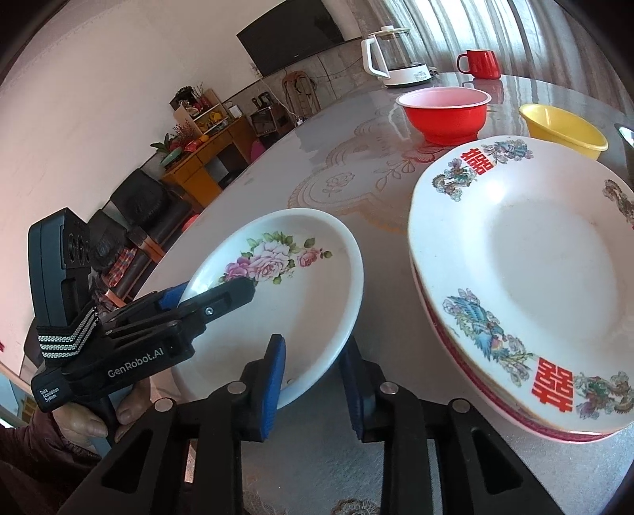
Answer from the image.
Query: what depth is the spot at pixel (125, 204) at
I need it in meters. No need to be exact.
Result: approx. 1.9m
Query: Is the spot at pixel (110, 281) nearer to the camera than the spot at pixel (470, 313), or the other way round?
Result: the spot at pixel (470, 313)
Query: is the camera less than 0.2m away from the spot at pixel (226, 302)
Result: yep
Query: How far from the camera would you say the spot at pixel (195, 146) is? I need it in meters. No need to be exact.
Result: approx. 2.2m
